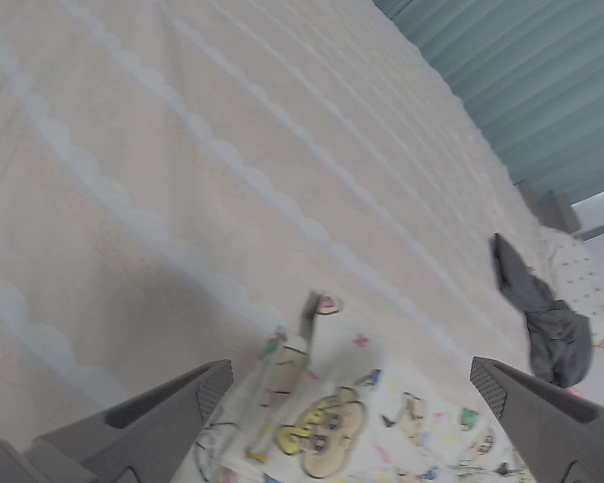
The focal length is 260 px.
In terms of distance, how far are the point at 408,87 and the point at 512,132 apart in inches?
44.44

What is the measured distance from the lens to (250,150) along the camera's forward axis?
190 mm

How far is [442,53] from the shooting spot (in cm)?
93.4

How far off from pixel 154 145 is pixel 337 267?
0.153 meters

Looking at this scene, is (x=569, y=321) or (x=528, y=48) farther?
(x=528, y=48)

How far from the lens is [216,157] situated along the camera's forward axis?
0.172 m

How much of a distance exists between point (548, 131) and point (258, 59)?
5.364 feet

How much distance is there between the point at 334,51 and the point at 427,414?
0.469m

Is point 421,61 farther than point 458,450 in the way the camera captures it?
Yes

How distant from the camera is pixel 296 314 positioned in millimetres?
161

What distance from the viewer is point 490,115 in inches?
41.43

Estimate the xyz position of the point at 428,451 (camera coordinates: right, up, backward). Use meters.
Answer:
(0.097, -0.177, -0.157)

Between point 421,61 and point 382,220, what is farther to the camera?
point 421,61

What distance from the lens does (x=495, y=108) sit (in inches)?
39.72

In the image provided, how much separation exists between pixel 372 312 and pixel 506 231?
591 mm

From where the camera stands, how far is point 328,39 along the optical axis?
0.348 m

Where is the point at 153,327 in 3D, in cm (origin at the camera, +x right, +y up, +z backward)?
(-7.5, -4.2, -11.8)

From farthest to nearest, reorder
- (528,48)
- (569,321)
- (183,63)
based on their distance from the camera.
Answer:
(528,48), (569,321), (183,63)

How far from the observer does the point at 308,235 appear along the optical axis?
0.627 ft

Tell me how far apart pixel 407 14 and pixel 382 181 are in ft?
3.947

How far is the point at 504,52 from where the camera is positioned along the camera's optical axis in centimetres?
78.9

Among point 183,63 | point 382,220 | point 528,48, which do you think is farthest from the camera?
point 528,48

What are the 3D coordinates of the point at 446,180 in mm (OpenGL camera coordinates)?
(249, 108, -394)
